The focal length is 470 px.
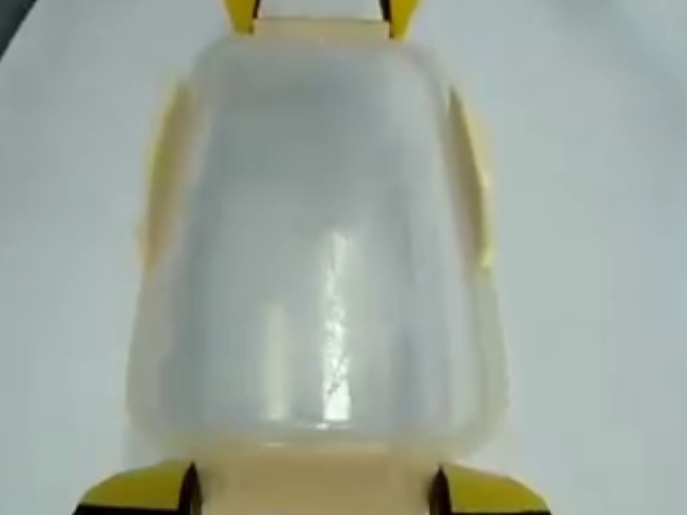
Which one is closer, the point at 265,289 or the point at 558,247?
the point at 265,289

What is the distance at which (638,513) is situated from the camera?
200mm

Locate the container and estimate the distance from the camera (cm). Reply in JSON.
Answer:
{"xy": [321, 242], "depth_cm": 19.7}

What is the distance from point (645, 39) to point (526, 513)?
540mm

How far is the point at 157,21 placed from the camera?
1.008ft

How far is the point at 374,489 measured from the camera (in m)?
0.11

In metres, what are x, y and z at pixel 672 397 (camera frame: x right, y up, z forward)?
(0.205, -0.085, 0.234)

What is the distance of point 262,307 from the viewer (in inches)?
7.39

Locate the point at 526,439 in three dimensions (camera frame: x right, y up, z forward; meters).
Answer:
(0.093, -0.090, 0.213)

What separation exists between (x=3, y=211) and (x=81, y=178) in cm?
5.4

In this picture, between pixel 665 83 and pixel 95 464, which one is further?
pixel 665 83

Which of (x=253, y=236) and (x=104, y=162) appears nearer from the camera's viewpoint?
(x=253, y=236)

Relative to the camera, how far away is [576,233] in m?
0.27

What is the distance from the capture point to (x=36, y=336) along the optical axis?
0.20 metres

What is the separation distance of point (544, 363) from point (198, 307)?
0.577 ft

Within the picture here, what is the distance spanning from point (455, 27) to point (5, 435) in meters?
0.41

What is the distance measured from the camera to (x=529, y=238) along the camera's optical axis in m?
0.26

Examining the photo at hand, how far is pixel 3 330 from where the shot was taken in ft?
0.65
